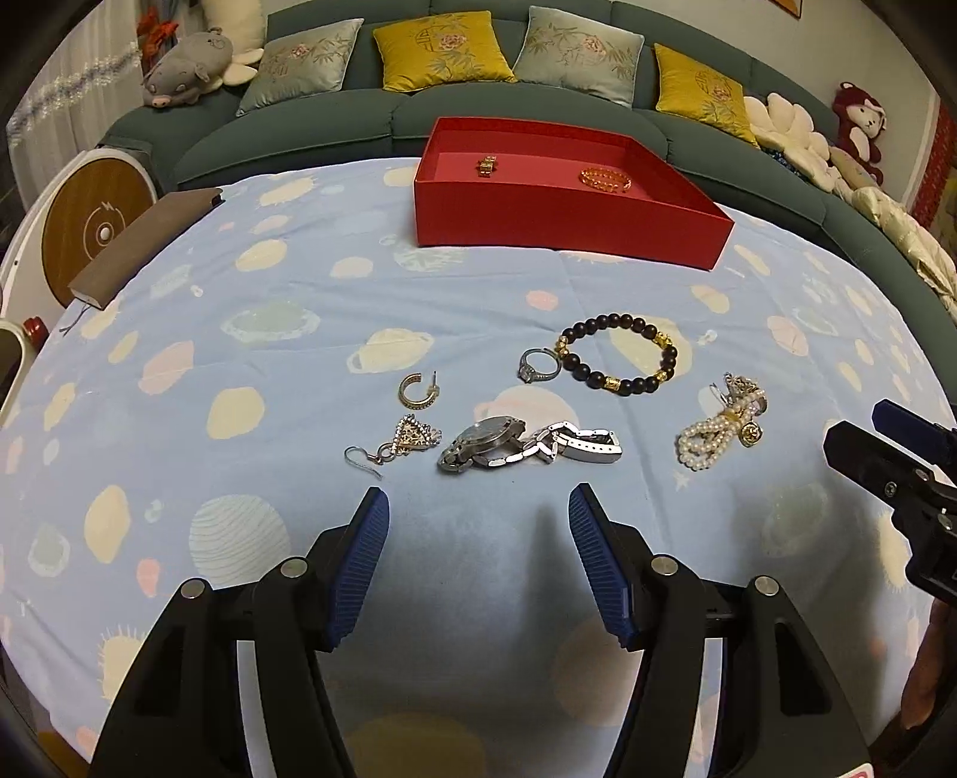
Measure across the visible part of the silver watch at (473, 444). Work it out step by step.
Actual size ≈ 3.6 cm
Edges: (439, 459), (524, 424)
Size in pixels = √((524 − 439)² + (459 − 424)²) = 92 px
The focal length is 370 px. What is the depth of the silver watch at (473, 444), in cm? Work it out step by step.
Depth = focal length × actual size / size in pixels = 370 × 3.6 / 92 = 14.5 cm
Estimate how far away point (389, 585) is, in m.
0.118
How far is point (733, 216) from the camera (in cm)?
34.1
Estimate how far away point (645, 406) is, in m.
0.168
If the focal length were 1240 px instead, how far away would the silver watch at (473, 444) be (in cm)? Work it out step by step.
Depth = focal length × actual size / size in pixels = 1240 × 3.6 / 92 = 48.5 cm
